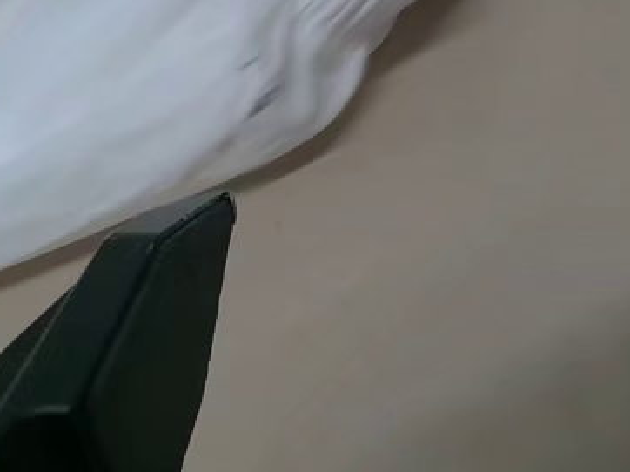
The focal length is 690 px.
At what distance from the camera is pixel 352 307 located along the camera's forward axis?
6.18 inches

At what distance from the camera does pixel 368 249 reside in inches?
6.52

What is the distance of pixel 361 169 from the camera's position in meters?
0.178

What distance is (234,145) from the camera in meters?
0.192

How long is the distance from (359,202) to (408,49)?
0.049m

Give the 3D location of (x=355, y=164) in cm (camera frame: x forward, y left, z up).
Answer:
(17.9, -1.1, 1.9)

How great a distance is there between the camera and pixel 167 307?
7.7 centimetres

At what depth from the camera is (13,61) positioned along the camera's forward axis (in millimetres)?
234

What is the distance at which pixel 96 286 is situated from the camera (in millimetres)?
72

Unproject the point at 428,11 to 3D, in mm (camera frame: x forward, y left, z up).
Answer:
(192, -33, 65)

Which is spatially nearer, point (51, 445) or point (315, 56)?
point (51, 445)

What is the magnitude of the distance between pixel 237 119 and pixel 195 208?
10.5 cm

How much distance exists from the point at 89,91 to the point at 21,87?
0.089 feet

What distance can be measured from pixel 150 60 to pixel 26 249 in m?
0.065

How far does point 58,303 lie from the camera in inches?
2.96

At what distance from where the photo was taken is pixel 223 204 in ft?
0.325

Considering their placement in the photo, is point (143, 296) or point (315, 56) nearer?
point (143, 296)

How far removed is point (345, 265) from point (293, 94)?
5.4 cm

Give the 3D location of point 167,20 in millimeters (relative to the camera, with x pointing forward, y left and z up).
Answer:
(216, 45, 67)

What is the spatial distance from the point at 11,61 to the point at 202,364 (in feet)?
0.597
